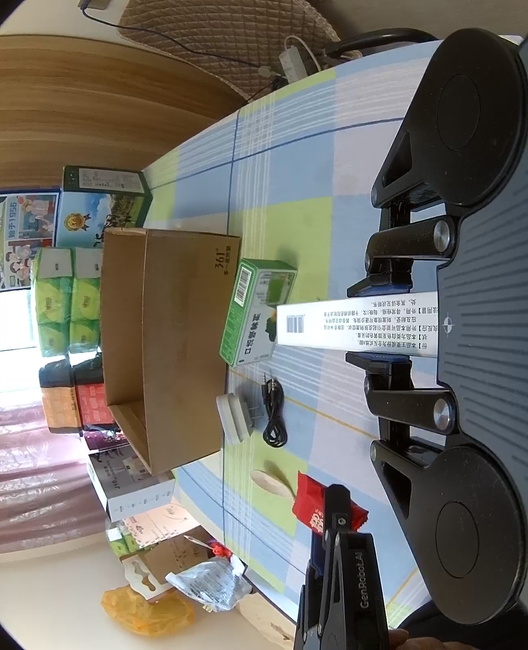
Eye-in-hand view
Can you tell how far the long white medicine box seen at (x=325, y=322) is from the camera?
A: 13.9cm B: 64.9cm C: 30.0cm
A
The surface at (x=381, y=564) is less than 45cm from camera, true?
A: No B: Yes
B
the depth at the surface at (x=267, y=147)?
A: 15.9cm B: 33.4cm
B
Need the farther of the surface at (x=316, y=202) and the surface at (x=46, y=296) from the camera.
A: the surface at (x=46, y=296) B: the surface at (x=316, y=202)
A
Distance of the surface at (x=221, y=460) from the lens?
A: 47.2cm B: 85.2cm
A
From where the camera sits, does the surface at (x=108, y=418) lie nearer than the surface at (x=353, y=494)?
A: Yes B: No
B
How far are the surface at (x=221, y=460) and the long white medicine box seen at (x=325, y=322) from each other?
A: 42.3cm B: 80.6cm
A
